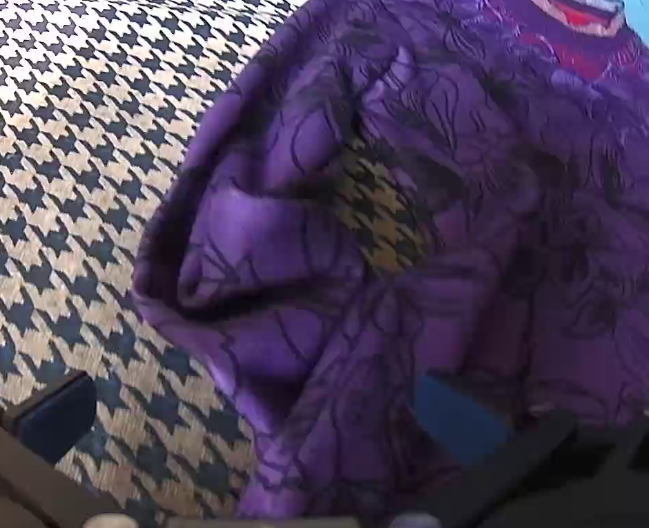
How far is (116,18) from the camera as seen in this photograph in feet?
1.056

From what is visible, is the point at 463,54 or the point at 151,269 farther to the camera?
the point at 463,54

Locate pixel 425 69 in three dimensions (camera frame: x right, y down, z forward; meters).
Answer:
(0.072, -0.133, 0.333)

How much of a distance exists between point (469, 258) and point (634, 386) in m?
0.124

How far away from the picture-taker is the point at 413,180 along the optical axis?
28.0 cm

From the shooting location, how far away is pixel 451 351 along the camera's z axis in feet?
0.636

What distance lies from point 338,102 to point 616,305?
19.3 centimetres

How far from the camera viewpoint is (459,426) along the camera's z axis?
0.110 m

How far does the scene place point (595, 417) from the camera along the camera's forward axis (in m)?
0.213

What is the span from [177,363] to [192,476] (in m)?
0.047

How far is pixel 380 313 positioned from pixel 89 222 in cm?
14.5

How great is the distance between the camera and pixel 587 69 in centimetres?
40.3

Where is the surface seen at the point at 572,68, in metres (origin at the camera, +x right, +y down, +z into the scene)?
(0.225, -0.170, 0.398)

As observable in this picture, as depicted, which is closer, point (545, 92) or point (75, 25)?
point (75, 25)

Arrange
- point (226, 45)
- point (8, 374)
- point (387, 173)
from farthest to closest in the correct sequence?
point (226, 45)
point (387, 173)
point (8, 374)

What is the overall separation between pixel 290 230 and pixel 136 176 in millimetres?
118

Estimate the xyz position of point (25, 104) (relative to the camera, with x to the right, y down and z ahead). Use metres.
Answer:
(-0.182, -0.099, 0.266)

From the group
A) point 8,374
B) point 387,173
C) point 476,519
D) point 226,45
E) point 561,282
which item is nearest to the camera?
point 476,519

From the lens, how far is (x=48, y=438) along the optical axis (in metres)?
0.095

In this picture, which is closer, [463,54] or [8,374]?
[8,374]

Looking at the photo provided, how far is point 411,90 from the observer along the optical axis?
12.58 inches

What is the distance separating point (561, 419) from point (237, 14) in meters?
0.356

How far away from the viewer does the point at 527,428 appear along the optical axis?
8.3 cm
